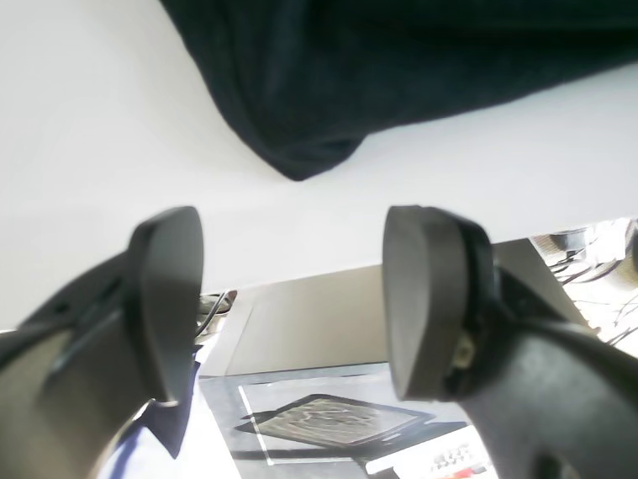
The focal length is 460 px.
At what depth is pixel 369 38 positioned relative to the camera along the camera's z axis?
0.111 meters

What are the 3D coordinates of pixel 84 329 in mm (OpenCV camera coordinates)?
(-39, 15, 73)

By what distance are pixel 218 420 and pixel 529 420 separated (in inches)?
23.87

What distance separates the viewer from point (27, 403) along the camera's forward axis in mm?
63

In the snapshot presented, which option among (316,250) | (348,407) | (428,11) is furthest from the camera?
(348,407)

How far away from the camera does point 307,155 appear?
0.128 m

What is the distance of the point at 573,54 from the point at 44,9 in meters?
0.140

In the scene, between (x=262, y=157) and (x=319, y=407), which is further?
(x=319, y=407)

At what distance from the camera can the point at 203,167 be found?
0.142 m

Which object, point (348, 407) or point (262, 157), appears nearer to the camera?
point (262, 157)

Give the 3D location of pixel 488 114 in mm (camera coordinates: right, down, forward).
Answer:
(44, -32, 123)

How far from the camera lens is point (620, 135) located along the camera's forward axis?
119 mm

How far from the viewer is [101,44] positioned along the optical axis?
0.432 ft

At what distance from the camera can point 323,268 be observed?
0.151m

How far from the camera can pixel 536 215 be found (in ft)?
0.431

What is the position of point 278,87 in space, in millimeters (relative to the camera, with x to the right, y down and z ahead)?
(-10, -37, 113)

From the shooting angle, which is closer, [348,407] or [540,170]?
[540,170]

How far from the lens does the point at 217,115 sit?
0.440 ft

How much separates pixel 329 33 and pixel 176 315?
0.074m

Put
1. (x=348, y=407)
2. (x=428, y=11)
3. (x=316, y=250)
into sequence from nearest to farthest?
1. (x=428, y=11)
2. (x=316, y=250)
3. (x=348, y=407)

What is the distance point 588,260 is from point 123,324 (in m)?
1.027

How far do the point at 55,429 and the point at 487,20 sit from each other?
117 mm

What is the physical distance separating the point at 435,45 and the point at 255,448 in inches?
24.45
